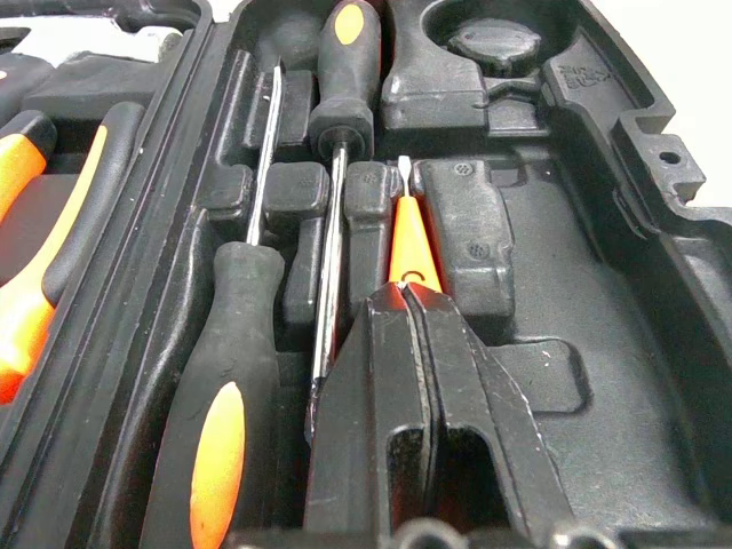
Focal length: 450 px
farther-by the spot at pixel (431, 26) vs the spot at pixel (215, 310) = 7.7 centimetres
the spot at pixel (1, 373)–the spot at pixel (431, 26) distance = 18.0 centimetres
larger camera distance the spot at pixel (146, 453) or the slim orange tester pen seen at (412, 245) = the slim orange tester pen seen at (412, 245)
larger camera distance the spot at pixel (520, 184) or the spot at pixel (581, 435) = the spot at pixel (520, 184)
